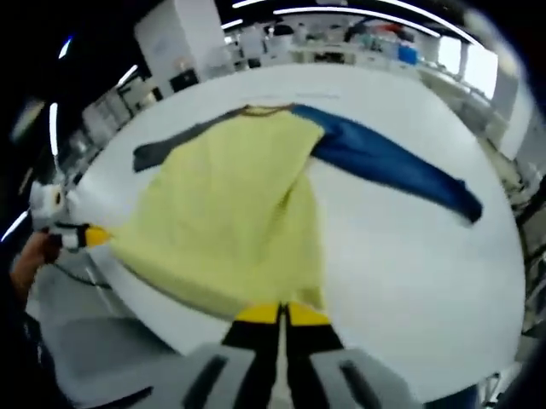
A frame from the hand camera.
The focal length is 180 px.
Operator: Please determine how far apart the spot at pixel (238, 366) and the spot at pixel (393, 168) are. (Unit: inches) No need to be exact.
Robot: 11in
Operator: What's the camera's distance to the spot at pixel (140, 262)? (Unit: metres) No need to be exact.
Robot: The spot at pixel (140, 262) sits about 0.18m away.
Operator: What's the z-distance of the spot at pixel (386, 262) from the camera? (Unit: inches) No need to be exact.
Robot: 6in, roughly.
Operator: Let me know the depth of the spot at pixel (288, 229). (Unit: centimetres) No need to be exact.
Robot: Looks like 19cm.
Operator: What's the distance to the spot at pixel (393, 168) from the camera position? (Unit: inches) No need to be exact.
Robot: Looks like 8in.
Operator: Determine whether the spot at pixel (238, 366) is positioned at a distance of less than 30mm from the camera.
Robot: No
